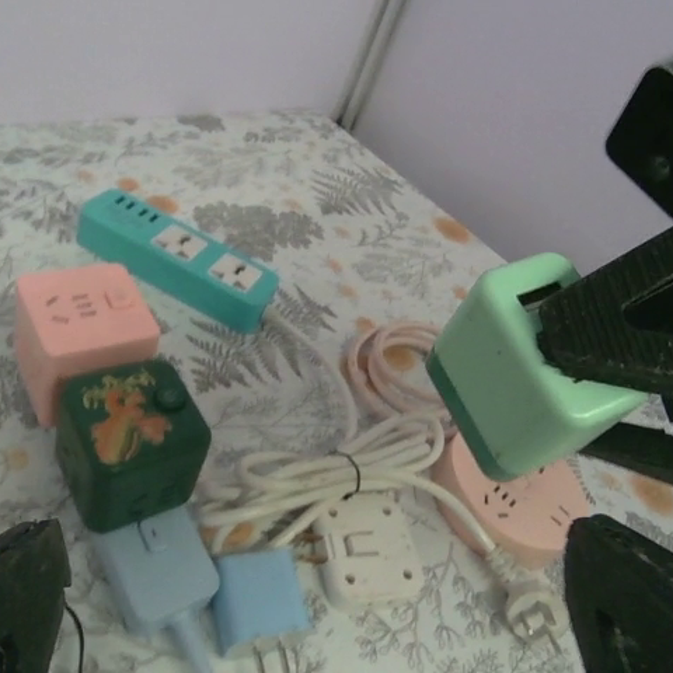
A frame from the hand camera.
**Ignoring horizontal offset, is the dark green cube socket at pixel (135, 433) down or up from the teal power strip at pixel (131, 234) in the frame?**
Down.

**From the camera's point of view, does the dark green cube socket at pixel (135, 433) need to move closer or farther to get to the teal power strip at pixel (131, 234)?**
Farther.

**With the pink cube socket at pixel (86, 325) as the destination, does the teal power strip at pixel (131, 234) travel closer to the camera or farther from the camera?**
Closer.

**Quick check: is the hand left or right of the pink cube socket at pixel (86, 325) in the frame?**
Right.

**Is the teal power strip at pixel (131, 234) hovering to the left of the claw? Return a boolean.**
True

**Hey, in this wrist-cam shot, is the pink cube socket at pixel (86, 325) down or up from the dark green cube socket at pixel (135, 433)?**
Up.

